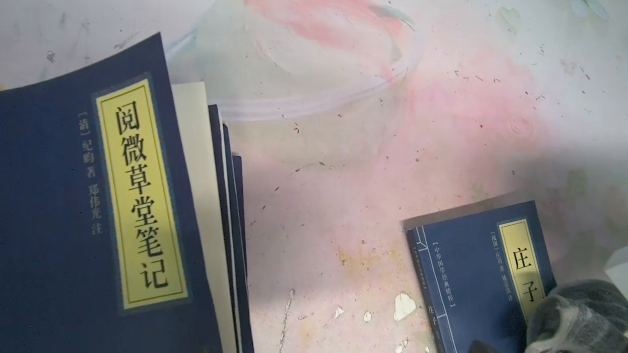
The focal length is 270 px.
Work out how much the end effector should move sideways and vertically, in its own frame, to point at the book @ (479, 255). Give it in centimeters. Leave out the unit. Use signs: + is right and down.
(+11.2, +5.8)
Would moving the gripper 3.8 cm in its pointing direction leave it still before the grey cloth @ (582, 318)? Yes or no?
yes
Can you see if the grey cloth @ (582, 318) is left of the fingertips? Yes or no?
no
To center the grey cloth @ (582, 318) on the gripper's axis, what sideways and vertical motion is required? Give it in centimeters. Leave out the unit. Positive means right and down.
(+16.5, +6.9)
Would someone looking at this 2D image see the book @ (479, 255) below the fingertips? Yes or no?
no
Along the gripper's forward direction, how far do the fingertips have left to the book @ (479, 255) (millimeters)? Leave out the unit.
119
